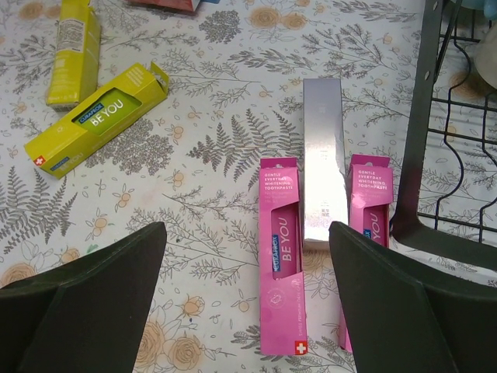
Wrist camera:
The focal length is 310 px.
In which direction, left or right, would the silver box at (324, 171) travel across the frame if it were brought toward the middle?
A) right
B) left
B
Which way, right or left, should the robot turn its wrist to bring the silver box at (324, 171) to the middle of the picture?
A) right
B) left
A
